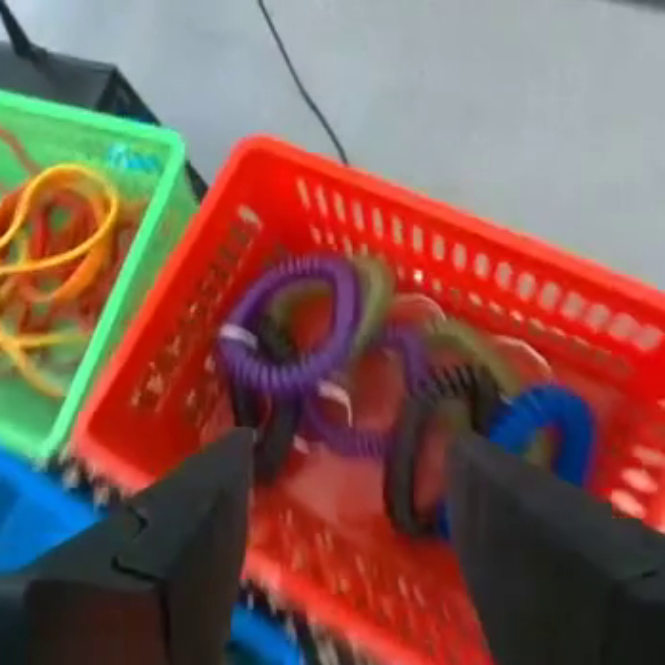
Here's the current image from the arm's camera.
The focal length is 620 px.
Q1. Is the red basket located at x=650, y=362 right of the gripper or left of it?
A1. Right

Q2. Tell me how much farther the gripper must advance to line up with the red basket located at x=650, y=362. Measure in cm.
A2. 7.2 centimeters

